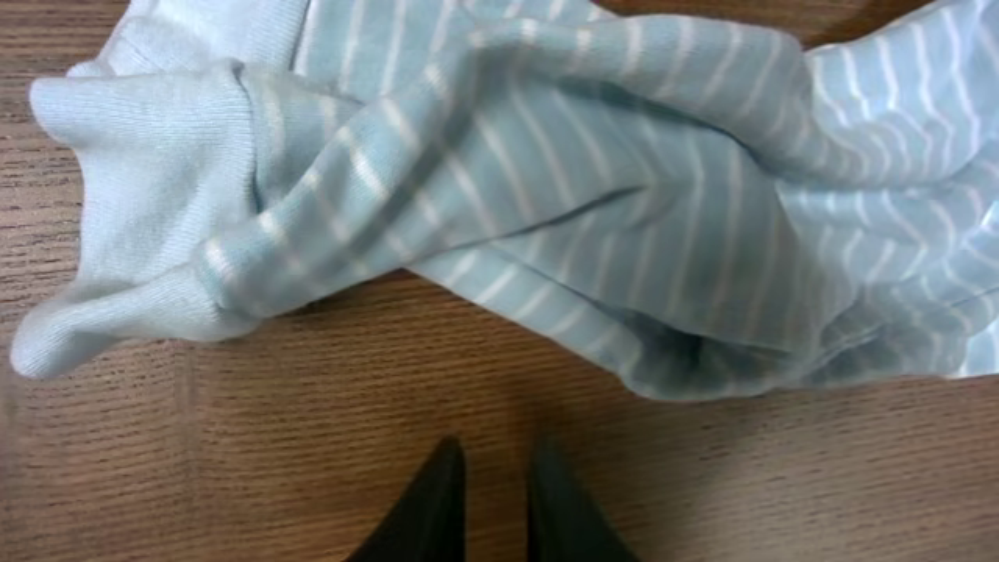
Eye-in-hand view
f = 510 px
the move, not forward, that aims the claw at the striped fabric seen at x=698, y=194? A rough figure will do.
2 inches right; 1 inch up

